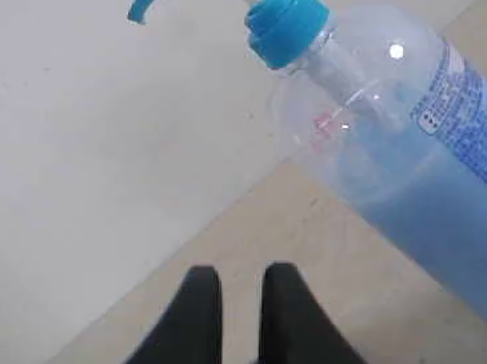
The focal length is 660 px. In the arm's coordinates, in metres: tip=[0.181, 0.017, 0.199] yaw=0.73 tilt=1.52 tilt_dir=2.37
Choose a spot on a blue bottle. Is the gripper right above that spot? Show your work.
Blue bottle: pixel (384, 111)
Going straight down, the gripper lands: below the image
Offset right in the image ≈ 0.022 m
Offset up in the image ≈ 0.145 m
Image right, in the arm's axes = (cos(yaw), sin(yaw)) = (cos(0.73), sin(0.73)) = (0.745, 0.667)
Image up, in the arm's axes = (-sin(yaw), cos(yaw)) = (-0.667, 0.745)
Move = offset right × image right + offset up × image up = 0.022 × (0.745, 0.667) + 0.145 × (-0.667, 0.745) = (-0.080, 0.123) m
New position = tip + move = (0.181, 0.017) + (-0.080, 0.123) = (0.101, 0.140) m
Distance to move = √((-0.080)² + 0.123²) = 0.147 m
Lined up (within 0.02 m)? 0.147 ≥ 0.02, so no
